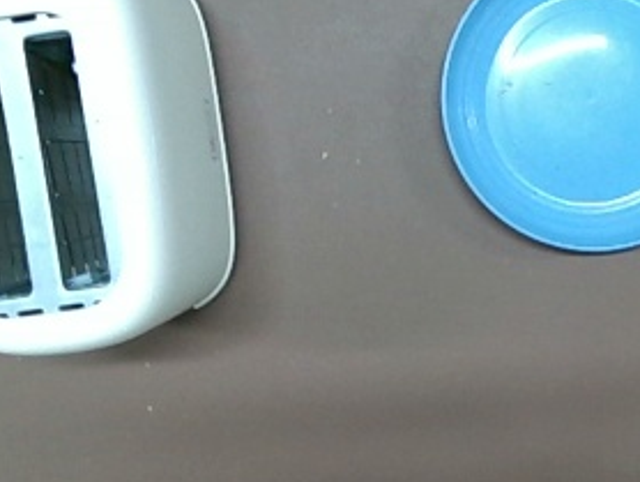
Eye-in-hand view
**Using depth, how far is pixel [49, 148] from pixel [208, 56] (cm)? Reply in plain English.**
The real-world distance between pixel [49, 148] and pixel [208, 56] is approximately 15.6 centimeters.

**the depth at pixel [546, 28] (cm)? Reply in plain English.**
Looking through the camera, pixel [546, 28] is about 57.0 centimeters away.

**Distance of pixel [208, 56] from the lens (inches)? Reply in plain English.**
Pixel [208, 56] sits 23.3 inches from the camera.

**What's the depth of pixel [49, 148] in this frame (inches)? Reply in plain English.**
The camera sees pixel [49, 148] at a depth of 18.5 inches.

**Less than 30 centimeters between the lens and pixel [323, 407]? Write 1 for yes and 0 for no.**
0

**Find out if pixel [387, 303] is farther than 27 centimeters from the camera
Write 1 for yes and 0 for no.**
1

